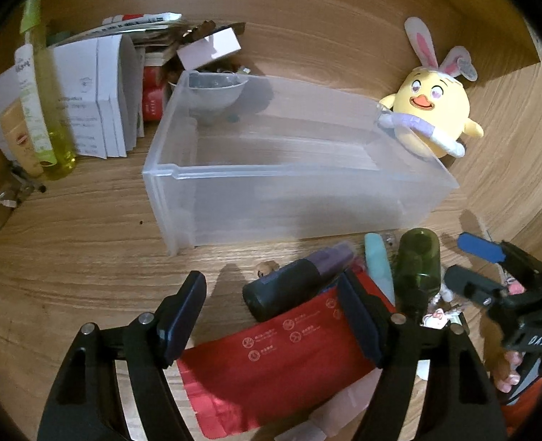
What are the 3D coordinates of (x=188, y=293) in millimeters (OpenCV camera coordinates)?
(-38, 34, 92)

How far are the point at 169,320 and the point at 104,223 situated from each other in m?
0.126

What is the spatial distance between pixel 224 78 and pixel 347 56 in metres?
0.245

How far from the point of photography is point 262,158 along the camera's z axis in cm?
22.7

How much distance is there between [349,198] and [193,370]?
0.458 feet

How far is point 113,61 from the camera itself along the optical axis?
10.8cm

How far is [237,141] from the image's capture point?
23.7cm

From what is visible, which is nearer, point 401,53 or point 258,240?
point 258,240

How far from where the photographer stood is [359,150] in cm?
28.9

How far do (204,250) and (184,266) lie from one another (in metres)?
0.019

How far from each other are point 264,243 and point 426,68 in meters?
0.407

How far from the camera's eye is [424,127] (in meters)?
0.257

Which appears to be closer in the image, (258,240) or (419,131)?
(258,240)

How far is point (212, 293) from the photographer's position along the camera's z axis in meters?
0.135

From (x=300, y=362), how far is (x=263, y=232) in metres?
0.090

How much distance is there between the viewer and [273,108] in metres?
0.230

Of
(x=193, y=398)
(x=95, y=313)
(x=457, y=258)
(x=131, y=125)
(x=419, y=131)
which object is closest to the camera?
(x=193, y=398)

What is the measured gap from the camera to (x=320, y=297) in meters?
0.116

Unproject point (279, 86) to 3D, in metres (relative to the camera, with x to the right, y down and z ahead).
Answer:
(0.010, -0.145, 0.208)

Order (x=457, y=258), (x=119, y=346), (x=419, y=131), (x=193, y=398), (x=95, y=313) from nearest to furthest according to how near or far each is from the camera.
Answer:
(x=119, y=346) < (x=193, y=398) < (x=95, y=313) < (x=457, y=258) < (x=419, y=131)

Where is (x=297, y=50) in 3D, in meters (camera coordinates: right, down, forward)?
(0.041, -0.267, 0.270)

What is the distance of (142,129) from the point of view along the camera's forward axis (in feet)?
0.685

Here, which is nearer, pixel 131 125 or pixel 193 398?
pixel 193 398
